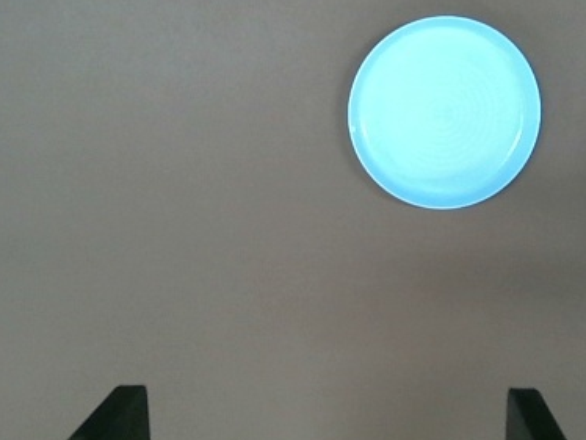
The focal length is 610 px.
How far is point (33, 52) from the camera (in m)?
0.60
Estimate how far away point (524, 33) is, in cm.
59.1
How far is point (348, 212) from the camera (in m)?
0.62
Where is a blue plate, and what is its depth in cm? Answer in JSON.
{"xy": [445, 99], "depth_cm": 59.8}
